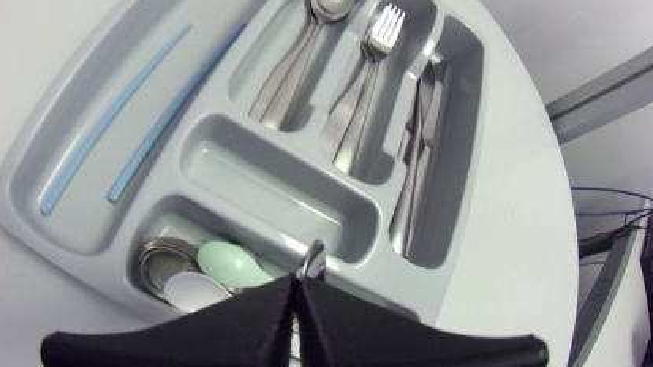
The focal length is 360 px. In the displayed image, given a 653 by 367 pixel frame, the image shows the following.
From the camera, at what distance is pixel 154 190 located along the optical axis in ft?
0.561

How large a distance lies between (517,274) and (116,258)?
36.9 cm

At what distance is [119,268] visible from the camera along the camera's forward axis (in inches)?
6.18

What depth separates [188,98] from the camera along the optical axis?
233mm

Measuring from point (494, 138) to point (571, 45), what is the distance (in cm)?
44.9

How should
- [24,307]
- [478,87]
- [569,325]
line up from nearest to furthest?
1. [24,307]
2. [478,87]
3. [569,325]

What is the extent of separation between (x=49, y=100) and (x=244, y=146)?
0.400 feet

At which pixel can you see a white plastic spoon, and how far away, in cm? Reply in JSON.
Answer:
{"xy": [190, 290], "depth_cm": 17.7}

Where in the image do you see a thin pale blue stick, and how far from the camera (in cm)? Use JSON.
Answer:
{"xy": [106, 119], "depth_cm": 20.3}

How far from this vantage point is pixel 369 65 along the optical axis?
313mm

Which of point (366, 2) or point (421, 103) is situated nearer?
point (366, 2)

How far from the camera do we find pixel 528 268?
0.354 metres

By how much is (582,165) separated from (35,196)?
1147mm

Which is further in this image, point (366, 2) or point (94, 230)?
point (366, 2)

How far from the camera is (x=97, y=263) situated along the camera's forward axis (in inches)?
6.00

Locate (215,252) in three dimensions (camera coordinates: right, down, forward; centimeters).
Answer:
(-6.3, 3.9, 19.6)

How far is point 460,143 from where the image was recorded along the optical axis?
0.963 ft

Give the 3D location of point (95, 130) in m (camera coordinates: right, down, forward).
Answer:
(-0.149, -0.035, 0.197)

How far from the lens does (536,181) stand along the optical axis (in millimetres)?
408

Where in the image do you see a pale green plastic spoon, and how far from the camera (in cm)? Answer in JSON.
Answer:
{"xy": [228, 258], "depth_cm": 19.9}
